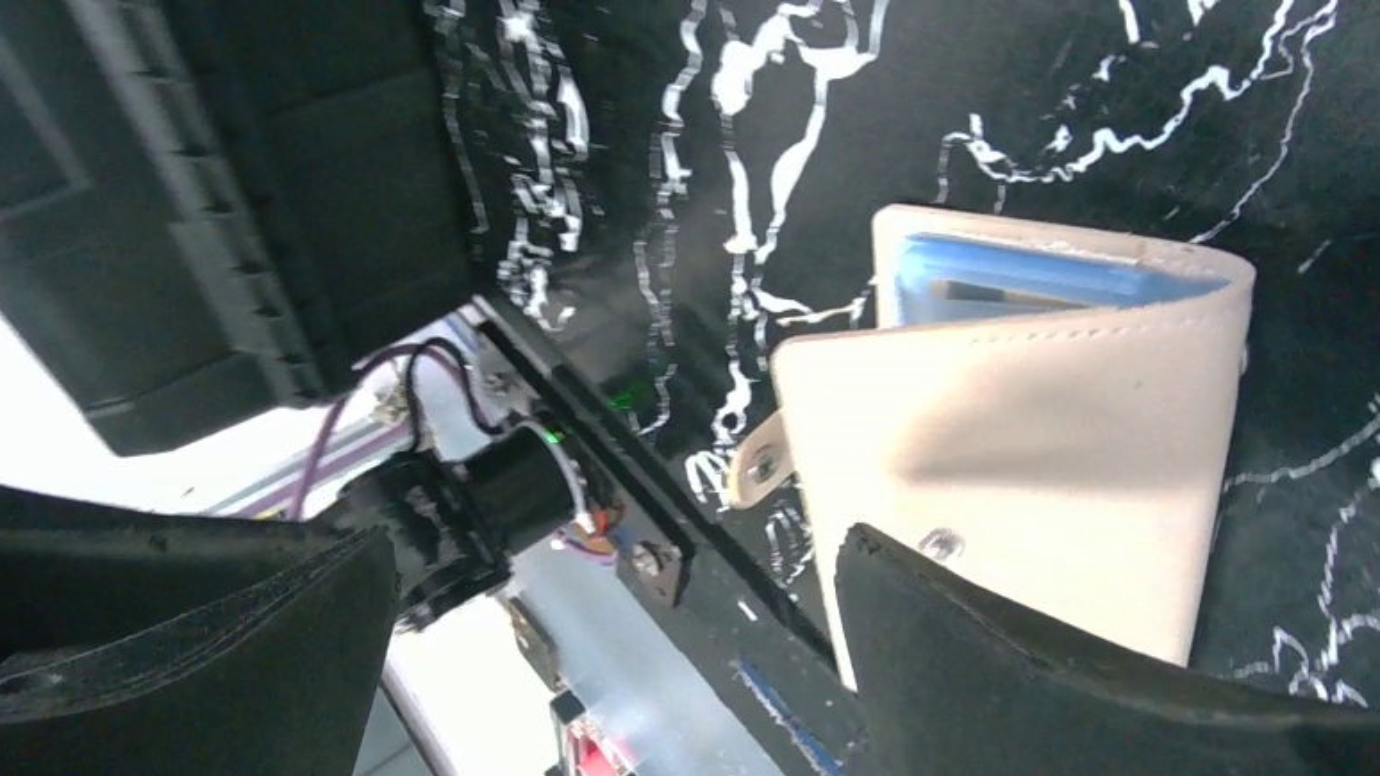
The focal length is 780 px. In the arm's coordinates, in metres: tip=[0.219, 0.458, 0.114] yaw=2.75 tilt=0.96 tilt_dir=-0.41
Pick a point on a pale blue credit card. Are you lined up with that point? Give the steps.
Pale blue credit card: at (1027, 277)
Spot straight below the gripper: (946, 337)
Error right in the picture ≈ 0.015 m
Error up in the picture ≈ 0.031 m
Picture right, in the arm's axes = (cos(yaw), sin(yaw)) = (cos(2.75), sin(2.75)) = (-0.924, 0.382)
Picture up, in the arm's axes = (-sin(yaw), cos(yaw)) = (-0.382, -0.924)
Move = error right × picture right + error up × picture up = 0.015 × (-0.924, 0.382) + 0.031 × (-0.382, -0.924) = (-0.026, -0.023) m
Target = tip + move = (0.219, 0.458) + (-0.026, -0.023) = (0.193, 0.435) m
Length of the move = √((-0.026)² + (-0.023)²) = 0.035 m
Lined up (within 0.02 m)? 0.035 ≥ 0.02, so no
